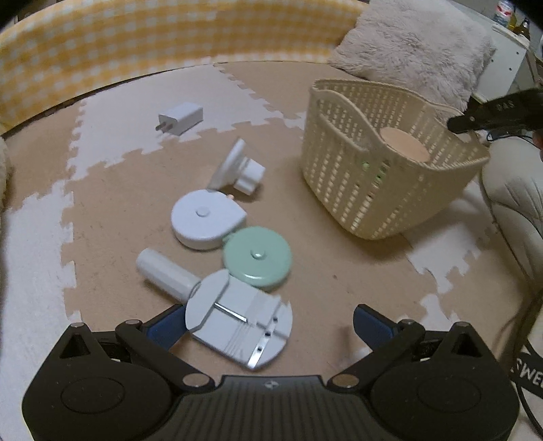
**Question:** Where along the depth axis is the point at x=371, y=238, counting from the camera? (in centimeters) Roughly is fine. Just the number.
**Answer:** 21

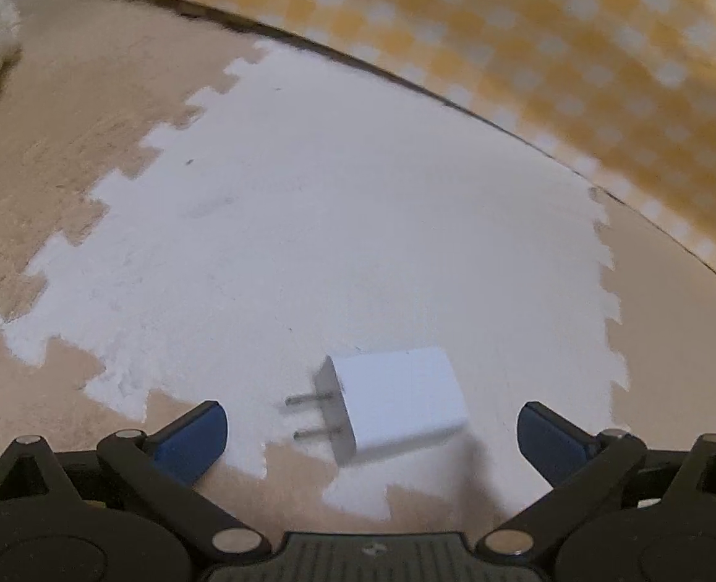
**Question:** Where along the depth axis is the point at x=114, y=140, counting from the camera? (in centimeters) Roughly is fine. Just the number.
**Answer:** 21

